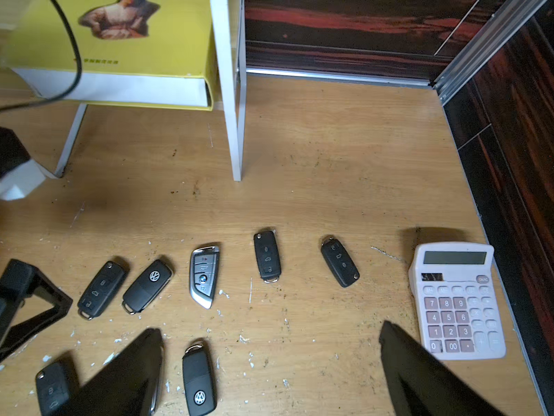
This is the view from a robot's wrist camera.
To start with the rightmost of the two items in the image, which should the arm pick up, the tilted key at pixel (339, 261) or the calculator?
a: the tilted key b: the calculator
b
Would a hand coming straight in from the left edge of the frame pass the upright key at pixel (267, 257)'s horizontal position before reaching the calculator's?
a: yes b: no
a
